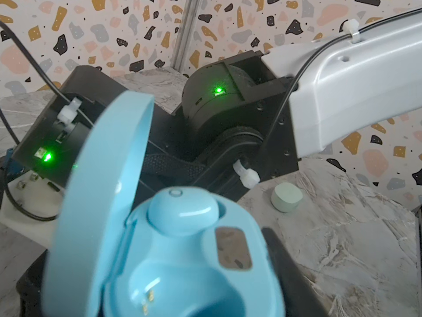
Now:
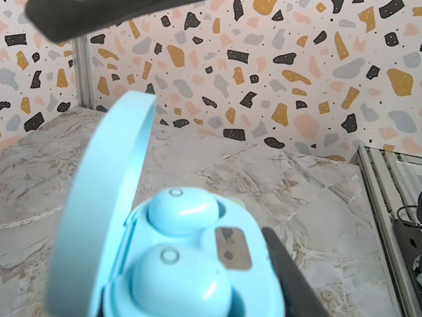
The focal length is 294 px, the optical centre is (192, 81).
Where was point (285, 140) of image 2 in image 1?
[348, 167]
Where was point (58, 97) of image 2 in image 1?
[158, 54]
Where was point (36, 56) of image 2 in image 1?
[156, 14]
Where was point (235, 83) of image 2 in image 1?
hidden
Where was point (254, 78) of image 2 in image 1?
hidden
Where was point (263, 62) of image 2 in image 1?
hidden
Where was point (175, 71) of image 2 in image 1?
hidden
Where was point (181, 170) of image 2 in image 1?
hidden
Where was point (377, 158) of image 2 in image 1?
out of view
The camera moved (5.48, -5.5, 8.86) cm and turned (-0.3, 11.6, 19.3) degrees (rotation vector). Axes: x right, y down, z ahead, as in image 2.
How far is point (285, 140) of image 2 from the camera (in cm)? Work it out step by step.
In image 1: (348, 167)
Lens distortion: small, but non-square pixels can throw off triangulation
Depth by eye ≈ 73.7 cm
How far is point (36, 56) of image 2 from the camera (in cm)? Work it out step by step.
In image 1: (156, 14)
Lens distortion: small, but non-square pixels can throw off triangulation
Depth by eye ≈ 70.2 cm
